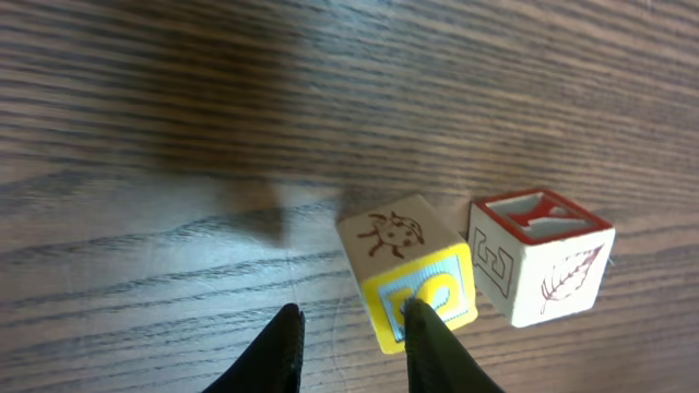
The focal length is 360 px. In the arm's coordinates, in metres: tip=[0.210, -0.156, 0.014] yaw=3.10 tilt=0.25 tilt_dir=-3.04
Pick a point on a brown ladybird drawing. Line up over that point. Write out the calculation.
Brown ladybird drawing: pixel (397, 230)
Going straight down, the gripper lands at: (328, 266)
Gap right in the picture: about 0.017 m
Gap up in the picture: about 0.021 m
Picture right, in the arm's axes = (cos(yaw), sin(yaw)) = (cos(3.10), sin(3.10)) = (-0.999, 0.042)
Picture up, in the arm's axes = (-sin(yaw), cos(yaw)) = (-0.042, -0.999)
Move = gap right * picture right + gap up * picture up = 0.017 * (-0.999, 0.042) + 0.021 * (-0.042, -0.999) = (-0.018, -0.020) m
New position = tip + move = (0.210, -0.156) + (-0.018, -0.020) = (0.192, -0.176) m
Distance to move = sqrt((-0.018)^2 + (-0.020)^2) = 0.027 m
Already lined up (within 0.02 m)? 0.027 >= 0.02, so no
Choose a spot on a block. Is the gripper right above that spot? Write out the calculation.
Block: pixel (409, 254)
Going straight down, the gripper lands at: (328, 266)
Gap right in the picture: about 0.016 m
Gap up in the picture: about 0.020 m
Picture right, in the arm's axes = (cos(yaw), sin(yaw)) = (cos(3.10), sin(3.10)) = (-0.999, 0.042)
Picture up, in the arm's axes = (-sin(yaw), cos(yaw)) = (-0.042, -0.999)
Move = gap right * picture right + gap up * picture up = 0.016 * (-0.999, 0.042) + 0.020 * (-0.042, -0.999) = (-0.017, -0.019) m
New position = tip + move = (0.210, -0.156) + (-0.017, -0.019) = (0.193, -0.175) m
Distance to move = sqrt((-0.017)^2 + (-0.019)^2) = 0.025 m
Lined up (within 0.02 m)? 0.025 >= 0.02, so no
